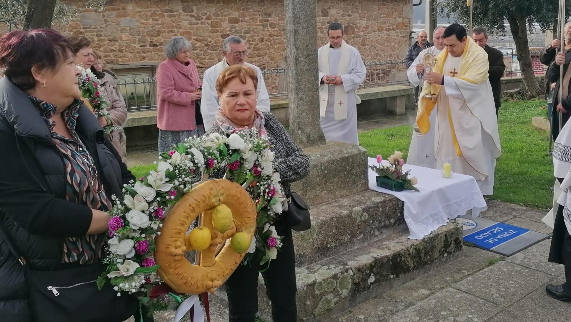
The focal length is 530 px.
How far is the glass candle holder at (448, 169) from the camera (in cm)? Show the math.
Opposite edges: (447, 157), (447, 178)
Real span ≈ 19.5 cm
Span in the image = 178 - 157 = 21 px
Depth = focal length · real span / span in the image = 530 · 19.5 / 21 = 492.1 cm
